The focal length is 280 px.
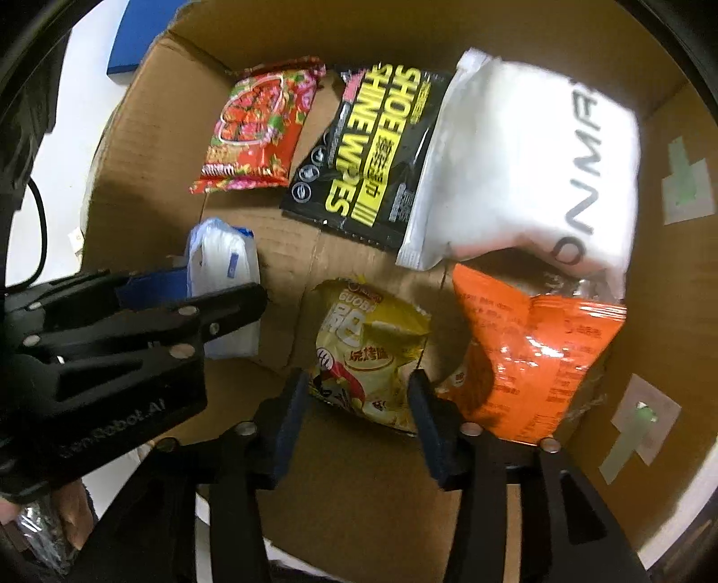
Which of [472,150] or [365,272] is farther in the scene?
[365,272]

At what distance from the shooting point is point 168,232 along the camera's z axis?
167 mm

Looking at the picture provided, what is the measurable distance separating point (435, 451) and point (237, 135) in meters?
0.191

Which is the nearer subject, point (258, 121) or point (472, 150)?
point (472, 150)

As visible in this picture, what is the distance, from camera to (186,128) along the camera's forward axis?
14.4 centimetres

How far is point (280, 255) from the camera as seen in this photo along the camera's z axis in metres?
0.142

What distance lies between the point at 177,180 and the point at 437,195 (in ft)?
0.616

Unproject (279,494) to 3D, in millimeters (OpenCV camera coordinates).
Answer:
(-36, 89, 102)

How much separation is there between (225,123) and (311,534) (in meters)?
0.235

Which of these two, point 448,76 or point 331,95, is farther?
point 331,95

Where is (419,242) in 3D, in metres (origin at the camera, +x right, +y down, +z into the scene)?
(0.019, -0.019, 0.083)

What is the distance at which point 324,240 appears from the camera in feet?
0.437

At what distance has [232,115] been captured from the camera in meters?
0.137

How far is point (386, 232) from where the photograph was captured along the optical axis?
0.115 meters

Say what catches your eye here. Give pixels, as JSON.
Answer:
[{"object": "orange snack bag", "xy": [530, 359]}, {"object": "yellow snack bag", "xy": [373, 359]}]

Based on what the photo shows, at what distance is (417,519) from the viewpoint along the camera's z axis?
0.100 m

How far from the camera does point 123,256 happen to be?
0.450ft

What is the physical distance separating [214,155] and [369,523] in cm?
22.7
